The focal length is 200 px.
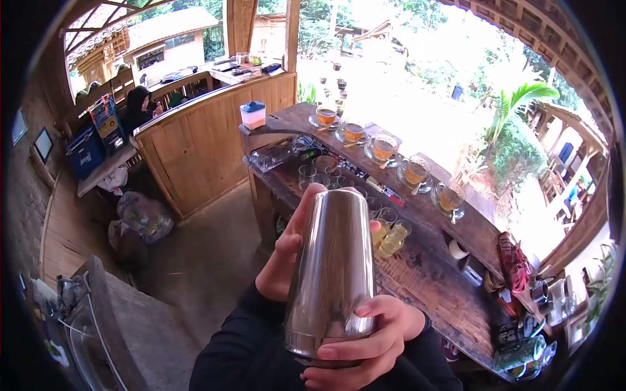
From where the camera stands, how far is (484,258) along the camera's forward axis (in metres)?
0.453

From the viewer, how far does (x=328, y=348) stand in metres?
0.105

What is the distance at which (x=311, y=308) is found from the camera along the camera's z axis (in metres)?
0.142

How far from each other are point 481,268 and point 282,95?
1767 millimetres

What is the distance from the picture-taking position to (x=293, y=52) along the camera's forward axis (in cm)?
134.5

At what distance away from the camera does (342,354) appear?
4.00 inches

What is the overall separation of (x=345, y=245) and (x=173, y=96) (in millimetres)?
2600

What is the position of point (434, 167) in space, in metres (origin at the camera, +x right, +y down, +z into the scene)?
(0.760, -0.166, 1.132)

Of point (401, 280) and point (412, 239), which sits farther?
point (412, 239)

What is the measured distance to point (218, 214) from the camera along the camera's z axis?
148.2cm

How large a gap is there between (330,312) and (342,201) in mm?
102

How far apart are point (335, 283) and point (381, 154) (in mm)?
574

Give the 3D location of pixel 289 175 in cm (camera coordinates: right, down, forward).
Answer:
(-10.2, -6.7, 76.1)

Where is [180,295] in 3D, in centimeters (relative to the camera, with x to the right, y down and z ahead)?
(-99.3, 74.7, 108.8)

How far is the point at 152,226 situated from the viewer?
3.829ft

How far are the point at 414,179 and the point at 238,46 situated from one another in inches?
100.28

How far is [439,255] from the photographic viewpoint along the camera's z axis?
2.017 feet

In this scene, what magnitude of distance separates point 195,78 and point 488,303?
291.3cm

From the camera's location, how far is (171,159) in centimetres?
107.0
